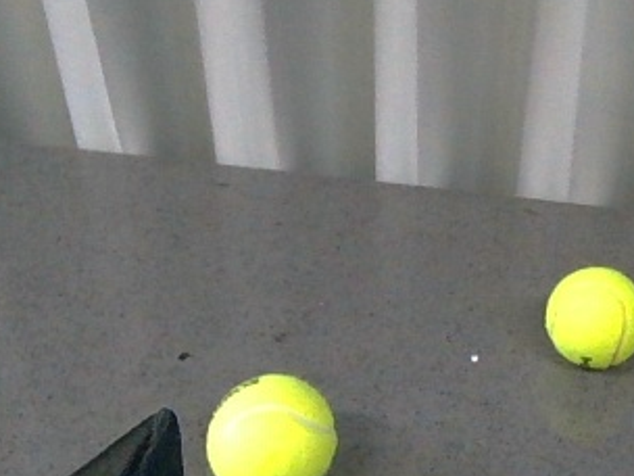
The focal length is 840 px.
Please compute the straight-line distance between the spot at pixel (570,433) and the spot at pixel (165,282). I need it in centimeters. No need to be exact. 32 centimeters.
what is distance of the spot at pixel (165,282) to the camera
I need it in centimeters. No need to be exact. 65 centimeters.
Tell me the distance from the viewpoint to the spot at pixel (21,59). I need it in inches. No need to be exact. 34 inches.
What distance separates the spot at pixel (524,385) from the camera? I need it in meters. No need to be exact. 0.52 meters.
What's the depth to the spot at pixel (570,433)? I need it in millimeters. 482 millimeters.
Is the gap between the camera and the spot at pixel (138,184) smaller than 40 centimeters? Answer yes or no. No.
